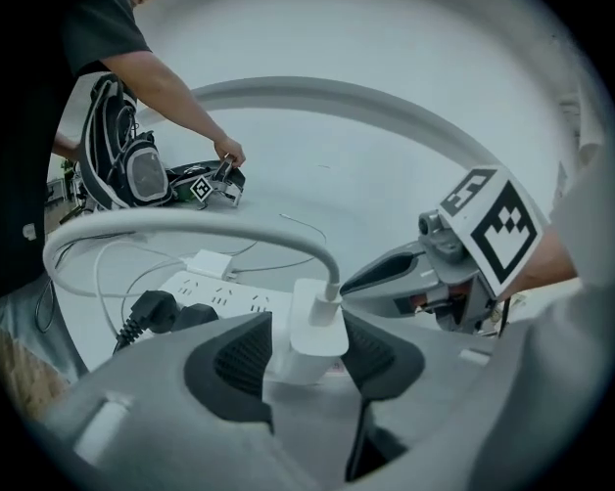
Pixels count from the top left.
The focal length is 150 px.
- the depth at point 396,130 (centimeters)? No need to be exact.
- 72 cm
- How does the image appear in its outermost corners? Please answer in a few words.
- Dark, with heavy vignetting
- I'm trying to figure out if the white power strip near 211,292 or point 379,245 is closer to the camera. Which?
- the white power strip near 211,292
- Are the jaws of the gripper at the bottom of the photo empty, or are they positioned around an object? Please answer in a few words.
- Positioned around an object
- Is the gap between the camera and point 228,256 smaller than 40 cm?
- yes
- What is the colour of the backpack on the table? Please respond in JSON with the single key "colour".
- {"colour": "black"}
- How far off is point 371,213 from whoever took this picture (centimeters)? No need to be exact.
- 98 cm
